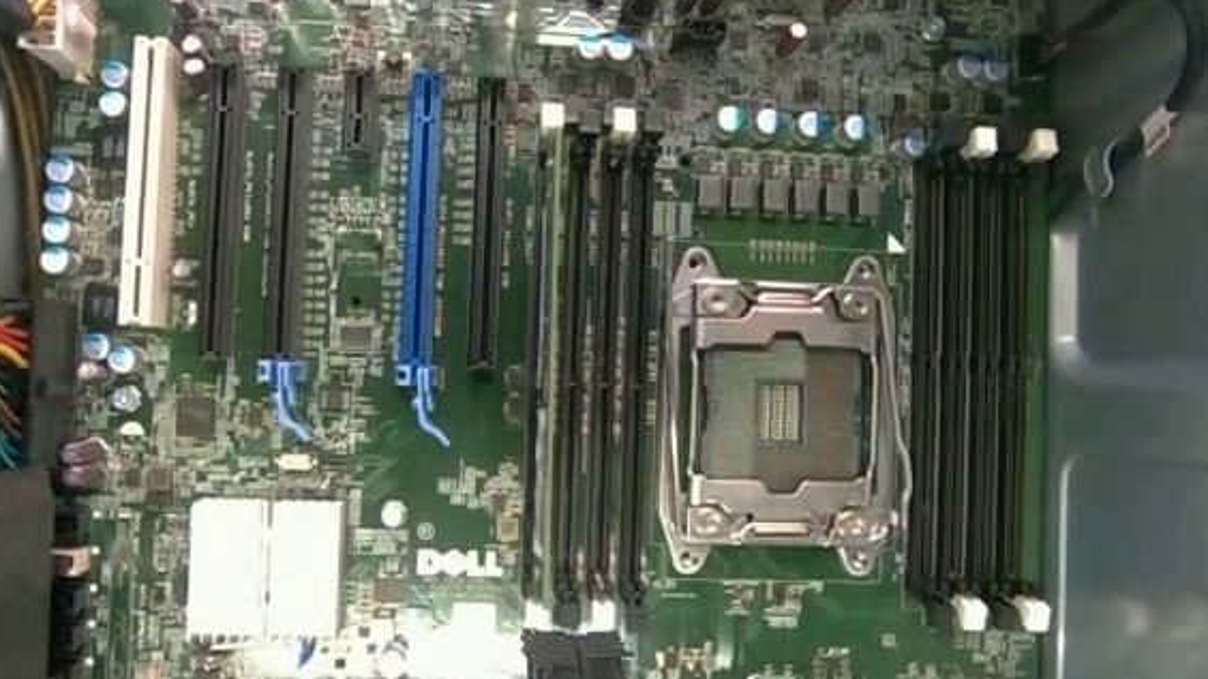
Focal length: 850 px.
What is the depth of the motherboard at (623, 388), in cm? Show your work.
Physical size ≈ 30.6 cm
Edge pixels: (82, 383), (1039, 392)
Size in the image = √((1039 - 82)² + (392 - 383)²) = 957 px
Distance from the camera = focal length × physical size / size in the image = 850 × 30.6 / 957 = 27.2 cm
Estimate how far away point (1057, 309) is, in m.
0.280
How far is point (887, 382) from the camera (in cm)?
27.2
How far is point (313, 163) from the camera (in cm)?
26.6
